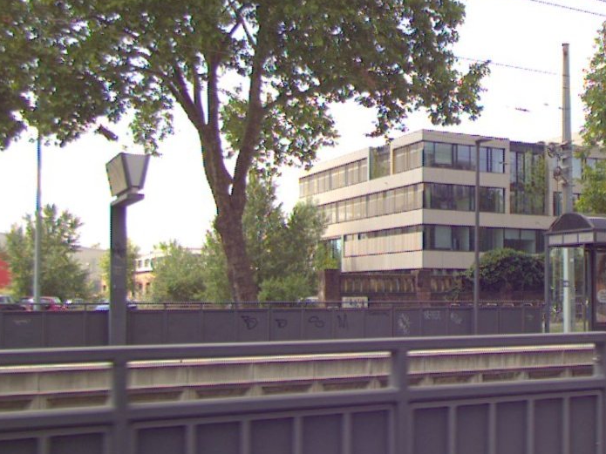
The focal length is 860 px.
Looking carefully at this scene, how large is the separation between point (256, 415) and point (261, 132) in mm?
18655

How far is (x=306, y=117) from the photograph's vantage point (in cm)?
3479

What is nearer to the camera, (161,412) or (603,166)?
(161,412)

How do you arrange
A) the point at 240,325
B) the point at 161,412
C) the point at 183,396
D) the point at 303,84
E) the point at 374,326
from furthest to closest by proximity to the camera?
the point at 303,84 > the point at 374,326 > the point at 240,325 > the point at 183,396 > the point at 161,412

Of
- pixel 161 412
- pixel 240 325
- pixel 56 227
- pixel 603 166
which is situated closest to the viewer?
pixel 161 412

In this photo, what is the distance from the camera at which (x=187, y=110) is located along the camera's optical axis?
2930cm

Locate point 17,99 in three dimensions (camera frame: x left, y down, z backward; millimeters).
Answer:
(7015, -3036, -23008)

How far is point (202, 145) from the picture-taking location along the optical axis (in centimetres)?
2886

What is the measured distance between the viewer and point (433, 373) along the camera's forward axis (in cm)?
1436

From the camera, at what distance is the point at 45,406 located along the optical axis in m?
12.2

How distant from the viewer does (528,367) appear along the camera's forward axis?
1507 centimetres

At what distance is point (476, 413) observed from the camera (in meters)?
6.97

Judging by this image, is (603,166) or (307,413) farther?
(603,166)

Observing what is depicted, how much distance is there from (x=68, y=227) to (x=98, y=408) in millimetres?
70271

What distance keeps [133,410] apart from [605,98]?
90.5 feet

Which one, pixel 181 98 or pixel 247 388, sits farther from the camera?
pixel 181 98

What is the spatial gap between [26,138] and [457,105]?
45.5ft

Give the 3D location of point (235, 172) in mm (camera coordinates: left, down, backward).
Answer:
(1989, -1598, -27554)

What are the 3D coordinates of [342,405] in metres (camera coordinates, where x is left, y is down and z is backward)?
(-0.61, 2.57, -12.76)

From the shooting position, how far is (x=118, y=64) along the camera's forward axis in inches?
926

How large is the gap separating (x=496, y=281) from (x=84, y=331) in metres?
28.4

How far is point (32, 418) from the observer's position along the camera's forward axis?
12014 mm

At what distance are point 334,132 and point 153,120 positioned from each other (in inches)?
280
